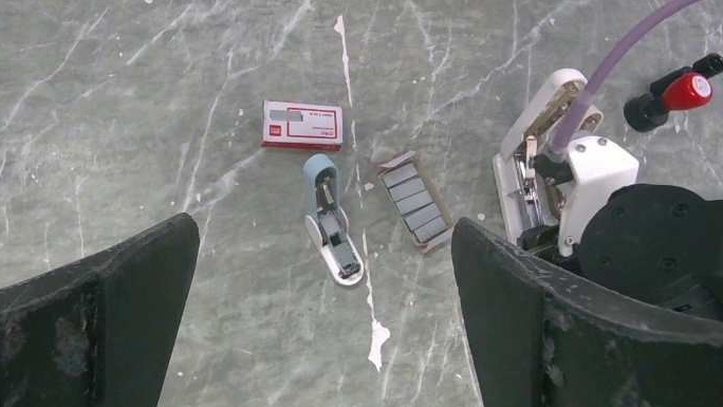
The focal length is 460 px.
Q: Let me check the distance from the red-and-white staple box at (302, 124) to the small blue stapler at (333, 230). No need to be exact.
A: Approx. 0.09 m.
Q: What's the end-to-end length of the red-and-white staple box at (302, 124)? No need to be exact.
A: Approx. 0.07 m.
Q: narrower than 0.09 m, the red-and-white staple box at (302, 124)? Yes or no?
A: Yes.
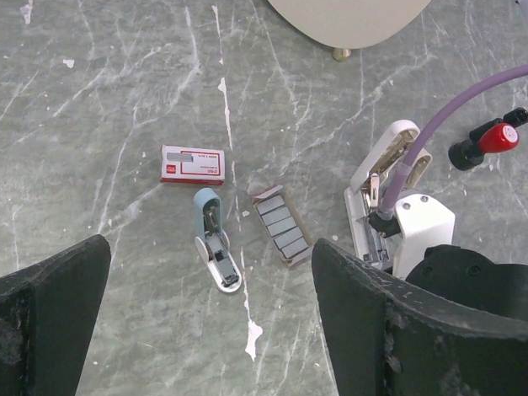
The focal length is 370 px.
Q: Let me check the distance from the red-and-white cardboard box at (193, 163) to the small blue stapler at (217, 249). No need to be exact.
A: Approx. 0.10 m.
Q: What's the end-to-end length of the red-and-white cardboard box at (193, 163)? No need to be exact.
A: Approx. 0.07 m.
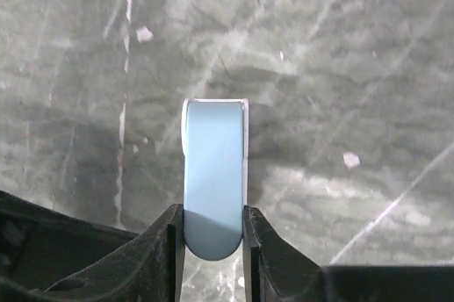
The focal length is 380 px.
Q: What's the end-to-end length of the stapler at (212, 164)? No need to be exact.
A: Approx. 0.06 m.
